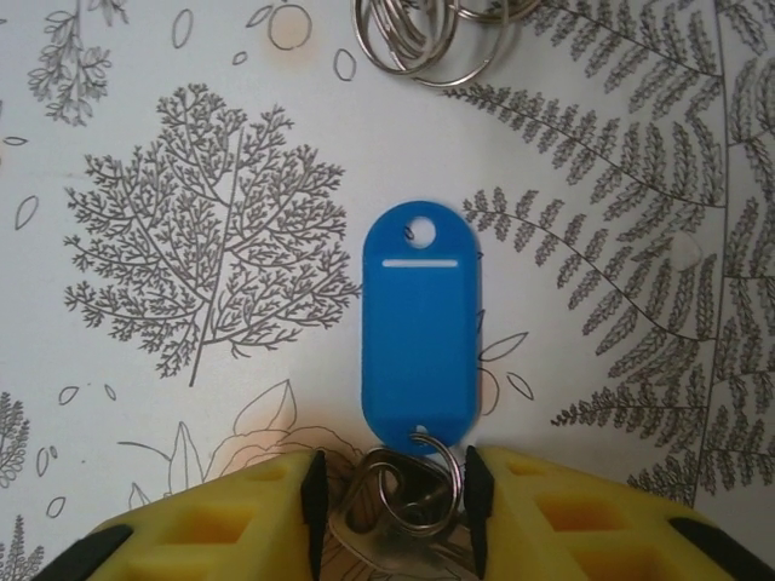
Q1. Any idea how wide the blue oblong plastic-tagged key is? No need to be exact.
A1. approx. 0.02 m

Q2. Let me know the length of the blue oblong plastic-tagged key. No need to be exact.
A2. approx. 0.05 m

